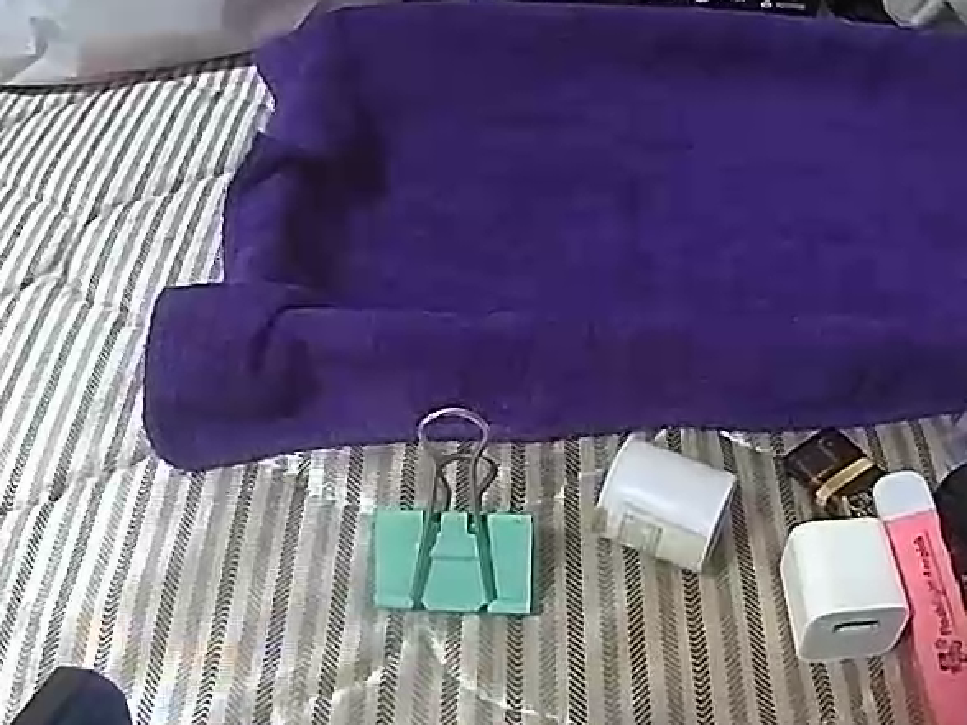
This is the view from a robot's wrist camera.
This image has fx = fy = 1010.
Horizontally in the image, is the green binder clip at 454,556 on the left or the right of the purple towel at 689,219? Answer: left
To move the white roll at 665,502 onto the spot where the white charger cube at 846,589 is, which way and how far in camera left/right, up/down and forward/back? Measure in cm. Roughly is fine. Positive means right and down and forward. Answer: (+4, +2, -2)
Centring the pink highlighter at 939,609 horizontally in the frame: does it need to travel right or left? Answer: left
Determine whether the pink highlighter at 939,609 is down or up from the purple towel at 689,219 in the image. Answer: down
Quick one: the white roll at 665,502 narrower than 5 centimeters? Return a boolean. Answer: True
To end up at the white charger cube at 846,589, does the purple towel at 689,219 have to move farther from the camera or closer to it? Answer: closer
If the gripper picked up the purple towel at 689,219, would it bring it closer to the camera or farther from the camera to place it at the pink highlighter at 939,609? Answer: closer
